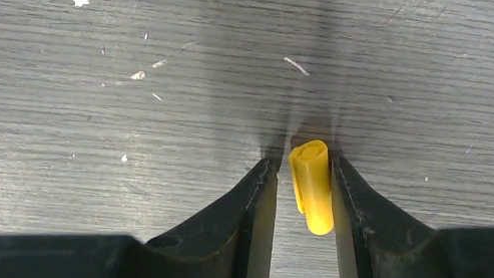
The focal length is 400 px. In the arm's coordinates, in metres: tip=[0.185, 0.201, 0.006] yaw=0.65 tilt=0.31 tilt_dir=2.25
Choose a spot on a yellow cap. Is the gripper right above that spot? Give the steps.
Yellow cap: at (310, 157)
Going straight down, the gripper lands at: (300, 163)
Error right in the image ≈ 0.004 m
Error up in the image ≈ 0.008 m
Image right, in the arm's axes = (cos(yaw), sin(yaw)) = (cos(0.65), sin(0.65)) = (0.796, 0.605)
Image up, in the arm's axes = (-sin(yaw), cos(yaw)) = (-0.605, 0.796)
Move = error right × image right + error up × image up = 0.004 × (0.796, 0.605) + 0.008 × (-0.605, 0.796) = (-0.002, 0.009) m
Goal = tip + move = (0.185, 0.201) + (-0.002, 0.009) = (0.183, 0.210) m
Length of the move = √((-0.002)² + 0.009²) = 0.009 m
Lined up (within 0.02 m)? 0.009 < 0.02, so yes
